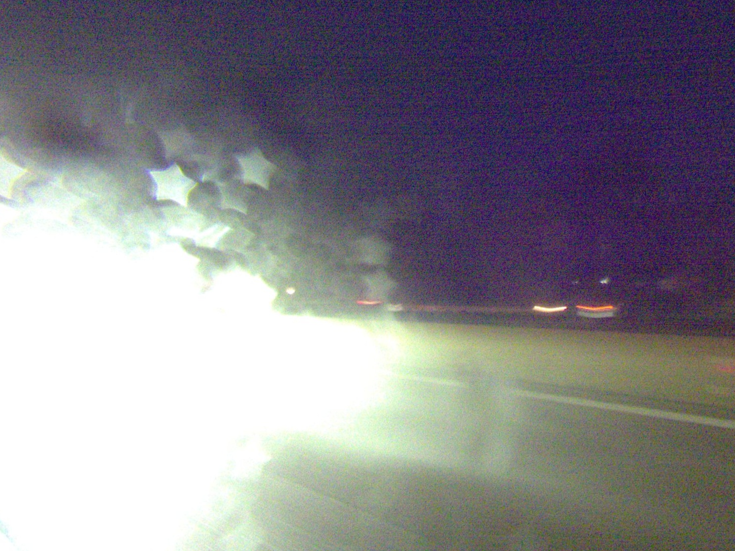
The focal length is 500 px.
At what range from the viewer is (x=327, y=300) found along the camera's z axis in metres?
43.5

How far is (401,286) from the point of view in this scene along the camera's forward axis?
36.1m

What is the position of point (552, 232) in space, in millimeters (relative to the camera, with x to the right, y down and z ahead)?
(16445, -3687, 43514)

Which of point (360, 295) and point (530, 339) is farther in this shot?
point (360, 295)

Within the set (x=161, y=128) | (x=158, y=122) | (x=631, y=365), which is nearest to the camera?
(x=161, y=128)

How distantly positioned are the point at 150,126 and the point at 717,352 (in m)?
6.63

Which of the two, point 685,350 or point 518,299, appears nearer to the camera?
point 685,350

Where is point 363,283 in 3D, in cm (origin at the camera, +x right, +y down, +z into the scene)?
(-24, 57, 3645)

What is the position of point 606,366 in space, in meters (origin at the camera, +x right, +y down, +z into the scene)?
(3.29, 1.21, 6.66)

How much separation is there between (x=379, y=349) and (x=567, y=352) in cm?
383

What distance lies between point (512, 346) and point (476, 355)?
28.3 inches

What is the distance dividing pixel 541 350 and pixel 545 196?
4072cm

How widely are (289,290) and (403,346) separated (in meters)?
67.1

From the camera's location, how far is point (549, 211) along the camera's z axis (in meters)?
44.6

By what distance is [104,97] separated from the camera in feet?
3.86

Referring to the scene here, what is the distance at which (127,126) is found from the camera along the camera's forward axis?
127 cm

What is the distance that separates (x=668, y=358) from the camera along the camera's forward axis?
613 cm

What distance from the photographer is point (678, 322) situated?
8.54 m

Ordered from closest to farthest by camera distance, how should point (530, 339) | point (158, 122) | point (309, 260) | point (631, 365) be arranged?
point (158, 122)
point (309, 260)
point (631, 365)
point (530, 339)

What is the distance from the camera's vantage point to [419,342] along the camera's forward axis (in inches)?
360

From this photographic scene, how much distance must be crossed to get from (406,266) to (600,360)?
96.0ft

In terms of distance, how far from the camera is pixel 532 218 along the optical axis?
4469 cm

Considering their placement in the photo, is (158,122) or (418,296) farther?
(418,296)
